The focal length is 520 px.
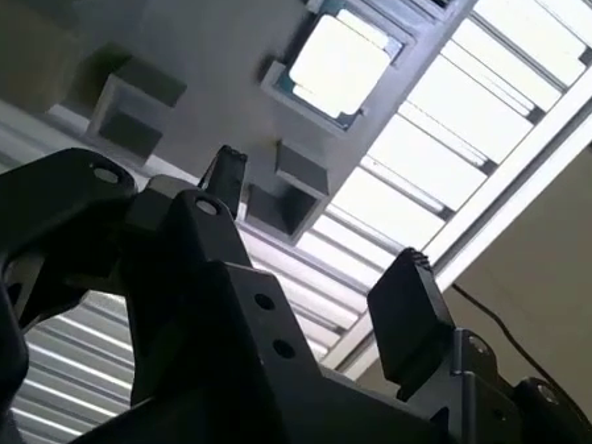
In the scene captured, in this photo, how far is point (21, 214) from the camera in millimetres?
83

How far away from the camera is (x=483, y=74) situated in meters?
0.29

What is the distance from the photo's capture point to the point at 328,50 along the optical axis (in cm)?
26.8

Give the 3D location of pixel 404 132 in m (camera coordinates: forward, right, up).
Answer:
(0.312, 0.065, 0.053)

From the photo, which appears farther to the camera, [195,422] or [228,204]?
[228,204]

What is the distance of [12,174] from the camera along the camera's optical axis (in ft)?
0.29

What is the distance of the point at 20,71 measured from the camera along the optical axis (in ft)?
0.49

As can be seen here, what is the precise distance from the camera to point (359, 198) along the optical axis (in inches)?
13.14

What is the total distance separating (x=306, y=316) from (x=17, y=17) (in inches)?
11.14

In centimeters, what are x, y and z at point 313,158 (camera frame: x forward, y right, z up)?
(31.2, 1.0, 3.7)

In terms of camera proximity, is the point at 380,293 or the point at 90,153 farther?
the point at 380,293

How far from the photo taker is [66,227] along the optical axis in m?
0.09

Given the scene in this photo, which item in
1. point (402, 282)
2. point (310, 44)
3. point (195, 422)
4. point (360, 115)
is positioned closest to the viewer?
point (195, 422)

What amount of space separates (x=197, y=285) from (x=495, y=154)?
0.27 m

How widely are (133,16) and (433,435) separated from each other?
0.806 feet

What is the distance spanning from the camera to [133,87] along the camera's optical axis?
0.829 ft

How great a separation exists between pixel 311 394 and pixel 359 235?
280mm

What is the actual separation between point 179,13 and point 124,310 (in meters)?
0.21

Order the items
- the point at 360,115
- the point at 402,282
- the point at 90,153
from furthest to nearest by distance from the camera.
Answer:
the point at 360,115 → the point at 402,282 → the point at 90,153

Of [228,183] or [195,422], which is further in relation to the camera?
[228,183]

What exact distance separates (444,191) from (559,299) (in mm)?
1262

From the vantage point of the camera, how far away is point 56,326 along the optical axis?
38.6 centimetres

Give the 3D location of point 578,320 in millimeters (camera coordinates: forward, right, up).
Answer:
(1438, 794, -278)
